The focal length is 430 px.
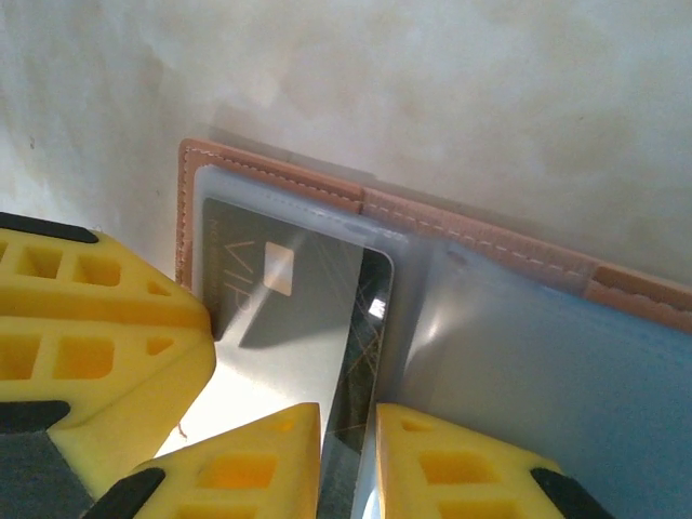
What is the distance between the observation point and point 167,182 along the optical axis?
0.426 feet

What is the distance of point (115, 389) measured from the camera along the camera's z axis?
8.1cm

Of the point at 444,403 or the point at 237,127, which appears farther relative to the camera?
the point at 237,127

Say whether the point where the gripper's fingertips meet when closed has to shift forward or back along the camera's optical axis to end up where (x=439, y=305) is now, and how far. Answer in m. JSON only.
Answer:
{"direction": "back", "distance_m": 0.018}

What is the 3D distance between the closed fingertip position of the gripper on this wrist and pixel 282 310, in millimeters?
29

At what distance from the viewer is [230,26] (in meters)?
0.10

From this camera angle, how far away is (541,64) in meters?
0.07

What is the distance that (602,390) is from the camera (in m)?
0.06

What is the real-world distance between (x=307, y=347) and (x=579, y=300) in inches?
2.20

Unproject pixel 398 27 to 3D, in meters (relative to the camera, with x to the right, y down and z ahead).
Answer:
(0.009, -0.043, 0.077)

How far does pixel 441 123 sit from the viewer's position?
0.250 ft

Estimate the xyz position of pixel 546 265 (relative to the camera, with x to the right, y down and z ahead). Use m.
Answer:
(0.033, 0.000, 0.070)

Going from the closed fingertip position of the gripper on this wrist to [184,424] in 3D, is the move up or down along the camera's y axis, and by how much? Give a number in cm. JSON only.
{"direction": "down", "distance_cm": 2.1}

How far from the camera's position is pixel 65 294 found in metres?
0.09

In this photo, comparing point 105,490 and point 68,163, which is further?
point 68,163

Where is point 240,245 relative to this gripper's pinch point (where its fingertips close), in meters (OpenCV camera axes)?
(-0.026, -0.040, 0.008)

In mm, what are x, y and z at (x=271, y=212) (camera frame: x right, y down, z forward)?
(-16, -11, 93)

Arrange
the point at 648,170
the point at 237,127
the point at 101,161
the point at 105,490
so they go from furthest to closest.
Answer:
the point at 101,161 > the point at 237,127 > the point at 105,490 > the point at 648,170

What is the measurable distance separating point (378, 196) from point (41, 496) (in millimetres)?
85

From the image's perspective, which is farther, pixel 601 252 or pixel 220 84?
pixel 220 84

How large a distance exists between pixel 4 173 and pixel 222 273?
0.18 metres

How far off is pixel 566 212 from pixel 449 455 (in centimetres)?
4.4

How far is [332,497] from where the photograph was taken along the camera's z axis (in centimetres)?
10.2

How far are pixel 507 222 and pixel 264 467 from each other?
0.193 ft

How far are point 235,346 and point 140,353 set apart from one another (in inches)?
1.06

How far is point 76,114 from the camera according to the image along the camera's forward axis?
0.15m

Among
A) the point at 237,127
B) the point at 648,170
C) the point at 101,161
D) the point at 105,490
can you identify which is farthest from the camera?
the point at 101,161
